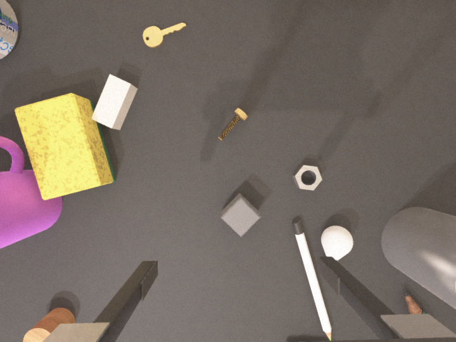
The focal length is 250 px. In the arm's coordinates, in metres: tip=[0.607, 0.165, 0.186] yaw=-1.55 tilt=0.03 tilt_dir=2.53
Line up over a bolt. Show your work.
Bolt: at (234, 122)
Spot straight below the gripper: (234, 224)
Error right in the picture ≈ 0.001 m
Error up in the picture ≈ 0.106 m
Picture right, in the arm's axes = (cos(yaw), sin(yaw)) = (cos(-1.55), sin(-1.55)) = (0.021, -1.000)
Picture up, in the arm's axes = (-sin(yaw), cos(yaw)) = (1.000, 0.021)
Move = error right × picture right + error up × picture up = 0.001 × (0.021, -1.000) + 0.106 × (1.000, 0.021) = (0.106, 0.001) m
Target = tip + move = (0.607, 0.165) + (0.106, 0.001) = (0.713, 0.166) m
Distance to move = √(0.106² + 0.001²) = 0.106 m
Lined up before the move (within 0.02 m)? 0.106 ≥ 0.02, so no
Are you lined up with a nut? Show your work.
Nut: at (313, 180)
Spot straight below the gripper: (234, 224)
Error right in the picture ≈ 0.088 m
Error up in the picture ≈ 0.042 m
Picture right, in the arm's axes = (cos(yaw), sin(yaw)) = (cos(-1.55), sin(-1.55)) = (0.021, -1.000)
Picture up, in the arm's axes = (-sin(yaw), cos(yaw)) = (1.000, 0.021)
Move = error right × picture right + error up × picture up = 0.088 × (0.021, -1.000) + 0.042 × (1.000, 0.021) = (0.044, -0.087) m
Target = tip + move = (0.607, 0.165) + (0.044, -0.087) = (0.651, 0.078) m
Distance to move = √(0.044² + (-0.087)²) = 0.097 m
Lined up (within 0.02 m)? 0.097 ≥ 0.02, so no
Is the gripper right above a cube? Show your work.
Cube: at (240, 215)
Spot straight below the gripper: (234, 224)
Error right in the picture ≈ 0.006 m
Error up in the picture ≈ 0.010 m
Picture right, in the arm's axes = (cos(yaw), sin(yaw)) = (cos(-1.55), sin(-1.55)) = (0.021, -1.000)
Picture up, in the arm's axes = (-sin(yaw), cos(yaw)) = (1.000, 0.021)
Move = error right × picture right + error up × picture up = 0.006 × (0.021, -1.000) + 0.010 × (1.000, 0.021) = (0.010, -0.006) m
Target = tip + move = (0.607, 0.165) + (0.010, -0.006) = (0.617, 0.159) m
Distance to move = √(0.010² + (-0.006)²) = 0.012 m
Lined up (within 0.02 m)? 0.012 < 0.02, so yes
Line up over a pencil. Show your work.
Pencil: at (312, 277)
Spot straight below the gripper: (234, 224)
Error right in the picture ≈ 0.087 m
Error up in the picture ≈ -0.068 m
Picture right, in the arm's axes = (cos(yaw), sin(yaw)) = (cos(-1.55), sin(-1.55)) = (0.021, -1.000)
Picture up, in the arm's axes = (-sin(yaw), cos(yaw)) = (1.000, 0.021)
Move = error right × picture right + error up × picture up = 0.087 × (0.021, -1.000) + (-0.068) × (1.000, 0.021) = (-0.066, -0.088) m
Target = tip + move = (0.607, 0.165) + (-0.066, -0.088) = (0.541, 0.077) m
Distance to move = √((-0.066)² + (-0.088)²) = 0.110 m
Lined up before the move (within 0.02 m)? 0.110 ≥ 0.02, so no
